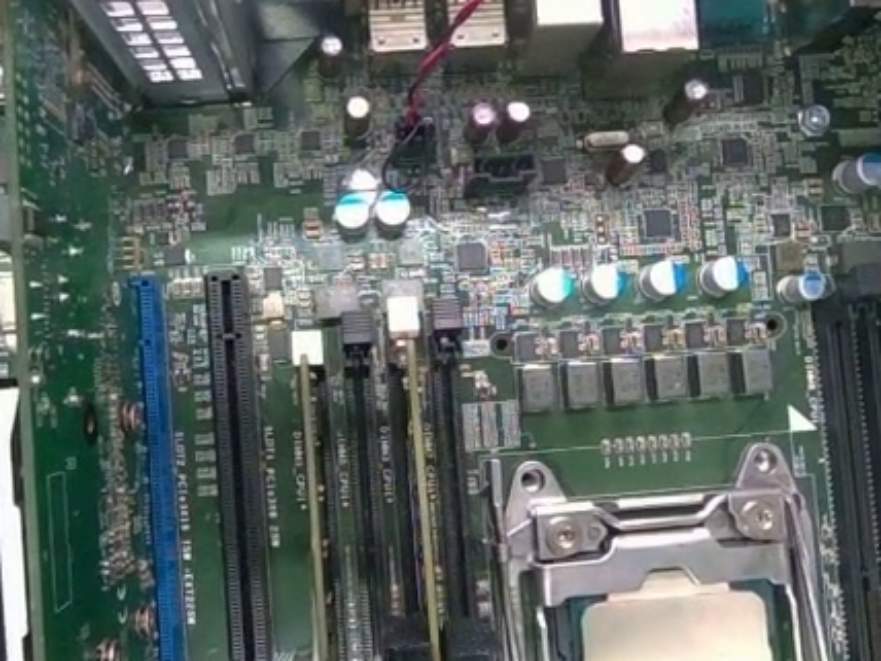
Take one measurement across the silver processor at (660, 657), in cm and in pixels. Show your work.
Real span ≈ 4.4 cm
Edges: (583, 657), (772, 657)
Span in pixels = 772 - 583 = 189 px
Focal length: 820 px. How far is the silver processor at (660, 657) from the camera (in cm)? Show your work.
Distance = focal length × real span / span in pixels = 820 × 4.4 / 189 = 19.1 cm
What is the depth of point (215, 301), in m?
0.186
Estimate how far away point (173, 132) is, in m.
0.196
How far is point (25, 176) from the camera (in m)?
0.124
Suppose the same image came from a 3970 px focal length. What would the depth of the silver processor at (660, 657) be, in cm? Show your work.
Distance = focal length × real span / span in pixels = 3970 × 4.4 / 189 = 92.4 cm
